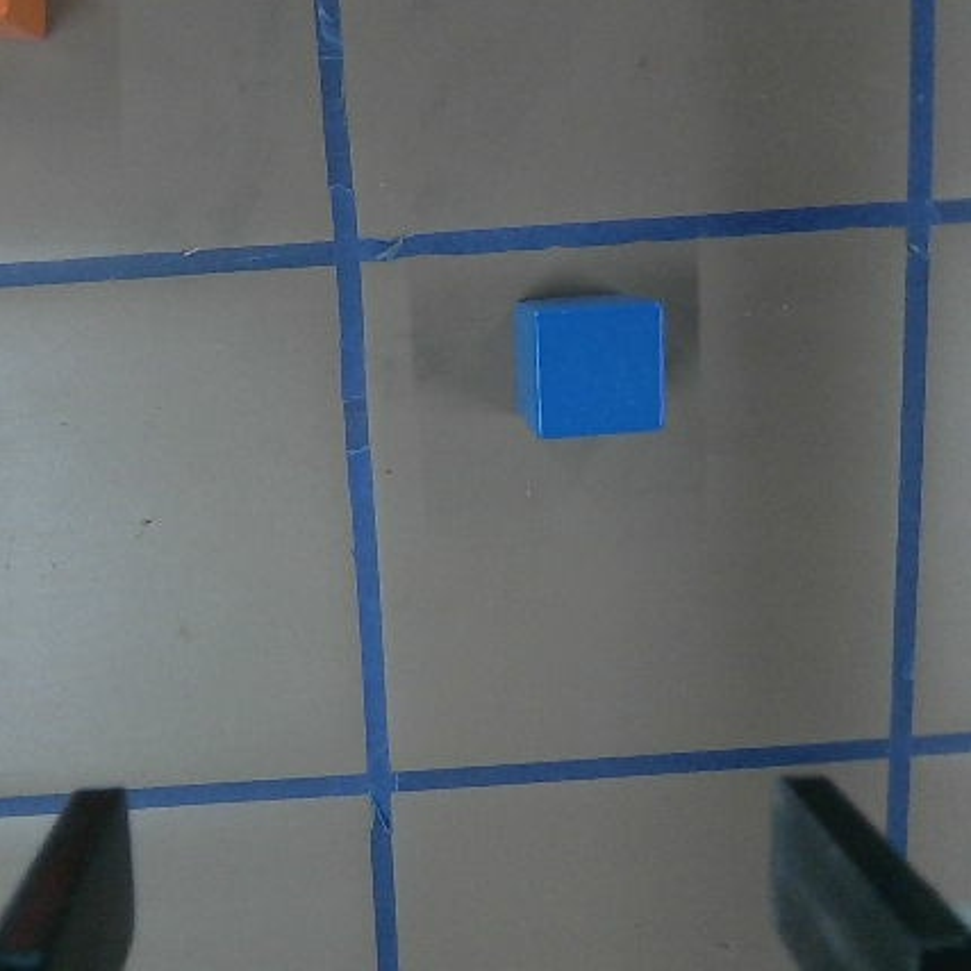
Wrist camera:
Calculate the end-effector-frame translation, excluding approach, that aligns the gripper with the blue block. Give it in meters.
right 0.072, then up 0.059
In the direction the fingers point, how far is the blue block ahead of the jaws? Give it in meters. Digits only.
0.243
